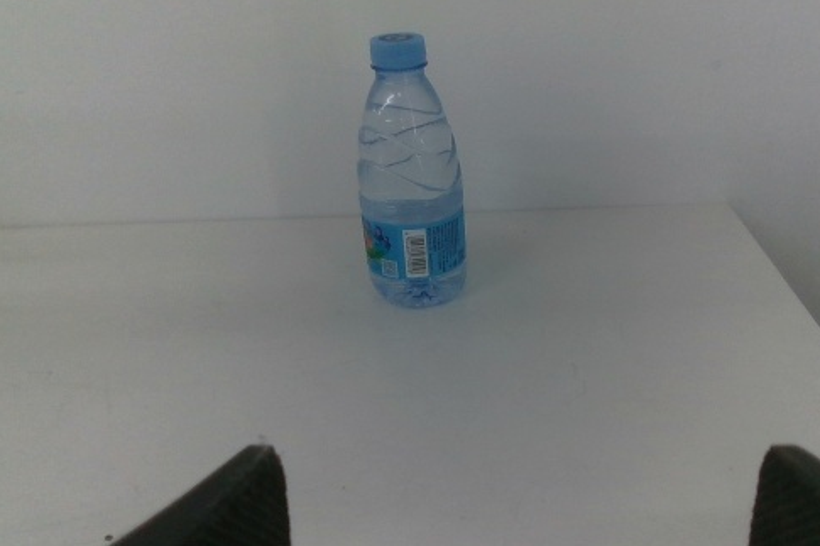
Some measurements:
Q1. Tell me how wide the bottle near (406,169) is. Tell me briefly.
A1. The span of the bottle near (406,169) from edge to edge is 6 centimetres.

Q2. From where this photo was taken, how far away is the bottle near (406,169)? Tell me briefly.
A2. The bottle near (406,169) appears at a camera distance of 46 centimetres.

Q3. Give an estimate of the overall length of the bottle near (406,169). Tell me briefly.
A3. The span of the bottle near (406,169) along its longest direction is 17 centimetres.

